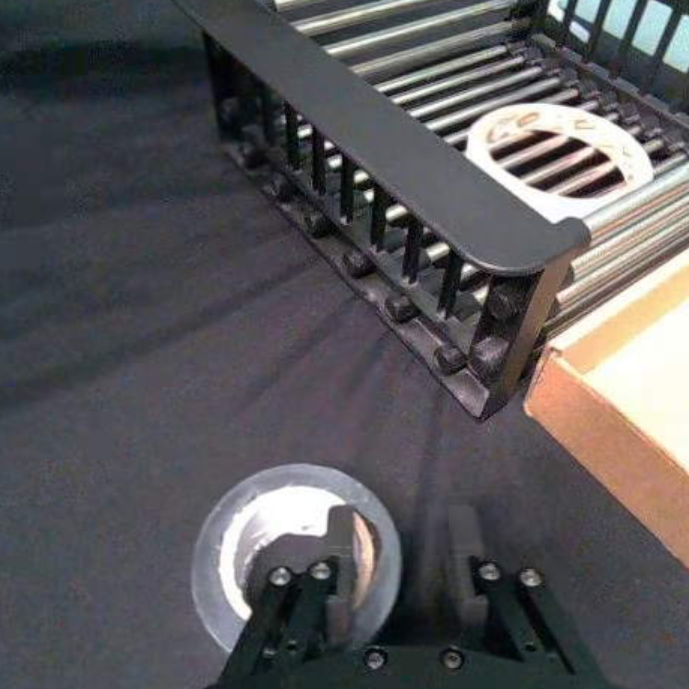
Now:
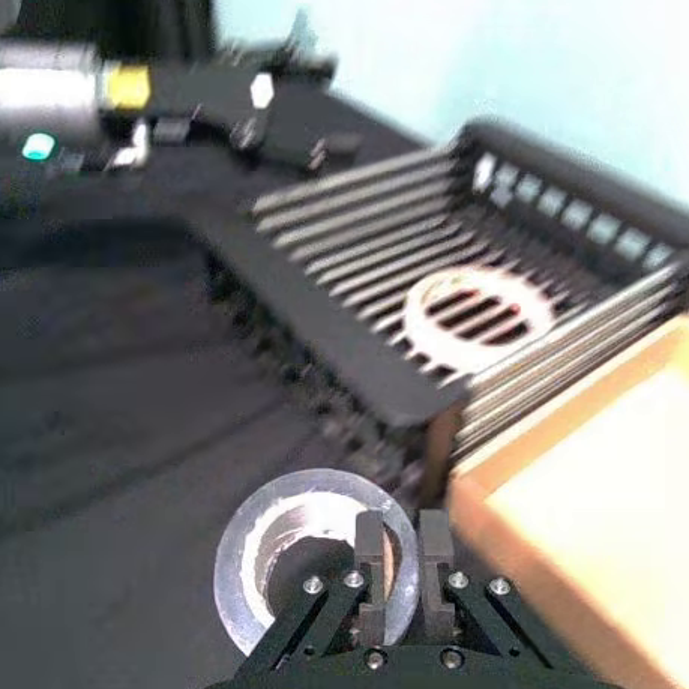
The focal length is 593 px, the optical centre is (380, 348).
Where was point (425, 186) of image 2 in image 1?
[481, 4]
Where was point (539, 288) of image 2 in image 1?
[629, 134]
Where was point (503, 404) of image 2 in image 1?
[614, 261]
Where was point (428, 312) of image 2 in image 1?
[493, 157]
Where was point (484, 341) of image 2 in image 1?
[565, 193]
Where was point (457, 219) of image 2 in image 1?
[519, 52]
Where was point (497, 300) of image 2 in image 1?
[580, 145]
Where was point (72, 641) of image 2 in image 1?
[54, 550]
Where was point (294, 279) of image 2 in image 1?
[336, 83]
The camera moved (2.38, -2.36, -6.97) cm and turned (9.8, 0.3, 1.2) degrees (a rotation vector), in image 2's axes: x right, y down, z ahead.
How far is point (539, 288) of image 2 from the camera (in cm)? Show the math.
Match in image 1: (629, 134)
Lens distortion: small
With the camera's turn undone = (629, 134) rotated by (-9.8, -0.3, -1.2) degrees = (611, 238)
Parallax in x = 611 - 539 = 72 px
Pixels from centre = 611 - 380 = 231 px
Depth = (focal length × move right - pixels from centre × move ahead) / parallax = (593 × 2.38 - 231 × (-6.97)) / 72 = (1411.34 - (-1610.07)) / 72 = 3021.41 / 72 = 42.0 cm
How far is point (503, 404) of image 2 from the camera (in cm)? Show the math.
Match in image 1: (614, 261)
Lens distortion: small
With the camera's turn undone = (614, 261) rotated by (-9.8, -0.3, -1.2) degrees = (607, 358)
Parallax in x = 607 - 503 = 104 px
Pixels from centre = 607 - 380 = 227 px
Depth = (focal length × move right - pixels from centre × move ahead) / parallax = (593 × 2.38 - 227 × (-6.97)) / 104 = (1411.34 - (-1582.19)) / 104 = 2993.53 / 104 = 28.8 cm
